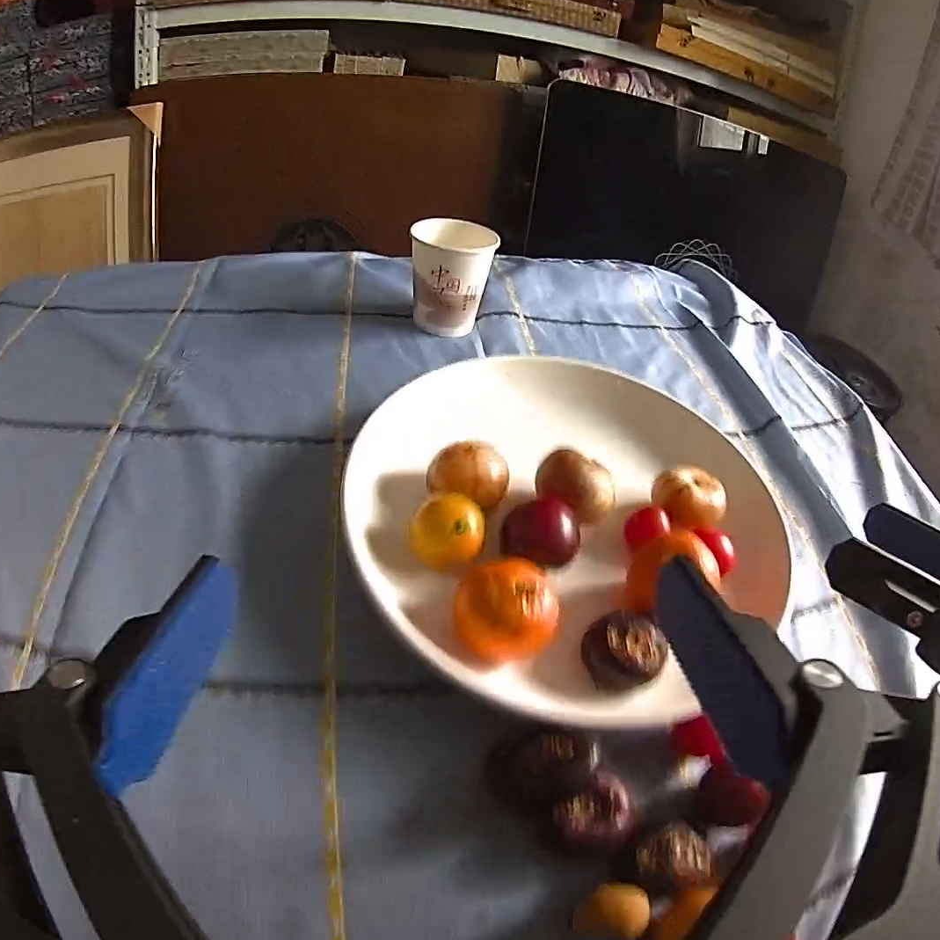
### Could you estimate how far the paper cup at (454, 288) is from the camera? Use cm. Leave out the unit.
42.0

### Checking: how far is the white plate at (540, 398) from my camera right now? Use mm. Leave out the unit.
366

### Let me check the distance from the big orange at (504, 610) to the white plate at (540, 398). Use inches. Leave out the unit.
7.4

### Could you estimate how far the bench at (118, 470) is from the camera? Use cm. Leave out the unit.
28.8

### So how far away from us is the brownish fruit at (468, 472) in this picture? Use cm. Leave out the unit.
27.4

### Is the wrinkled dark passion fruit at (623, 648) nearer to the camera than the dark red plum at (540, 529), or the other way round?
wrinkled dark passion fruit

